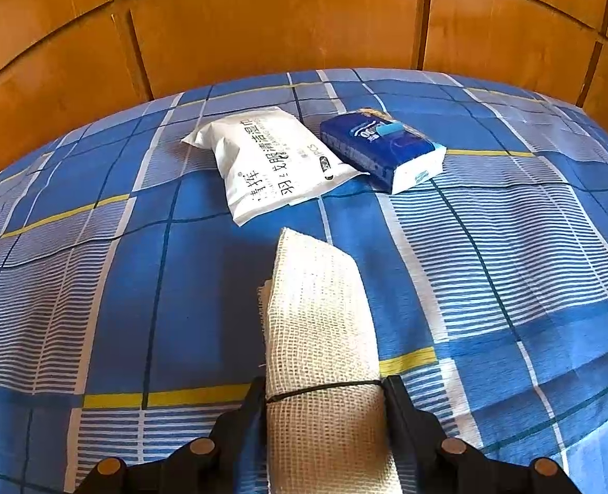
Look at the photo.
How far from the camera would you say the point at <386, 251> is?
16.4 cm, roughly.
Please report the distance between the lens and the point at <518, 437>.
I'd say 8.9 cm.
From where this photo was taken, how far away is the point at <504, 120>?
Somewhere near 28.2 cm.
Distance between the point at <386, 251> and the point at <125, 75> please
roughly 42.8 cm
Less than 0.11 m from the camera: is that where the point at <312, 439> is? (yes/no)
Yes.
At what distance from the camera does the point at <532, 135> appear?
It's roughly 26.3 cm from the lens.
